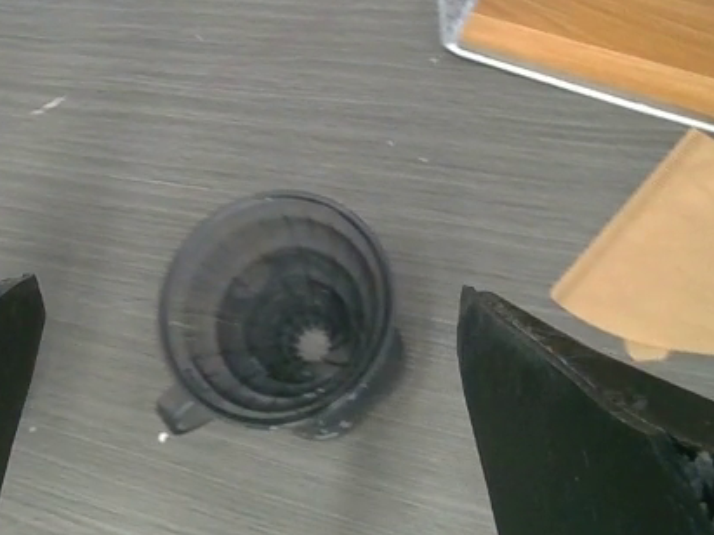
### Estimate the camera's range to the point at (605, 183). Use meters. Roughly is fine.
Estimated at 0.40 meters.

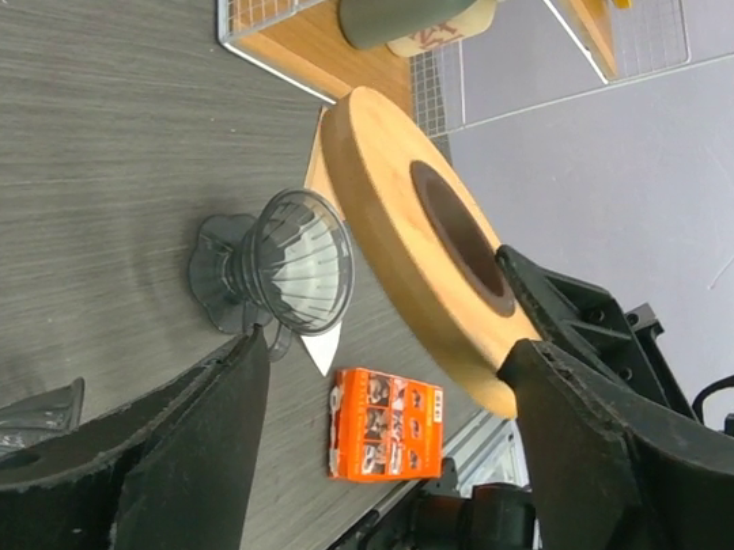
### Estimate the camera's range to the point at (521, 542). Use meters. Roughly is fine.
Estimated at 0.54 meters.

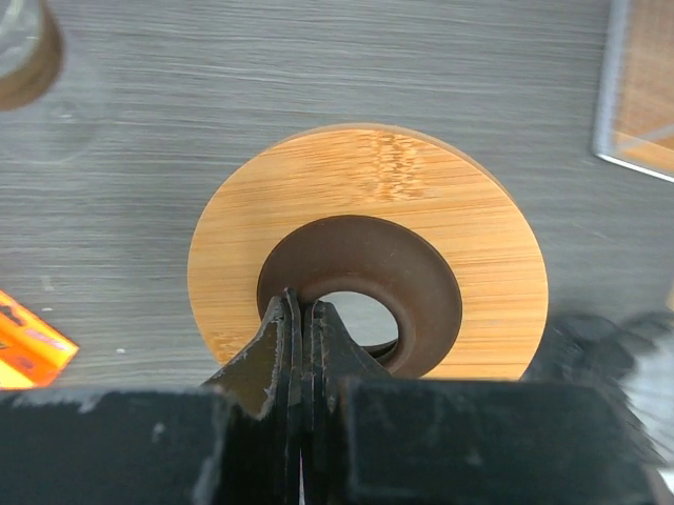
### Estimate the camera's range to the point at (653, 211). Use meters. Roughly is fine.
Estimated at 0.42 meters.

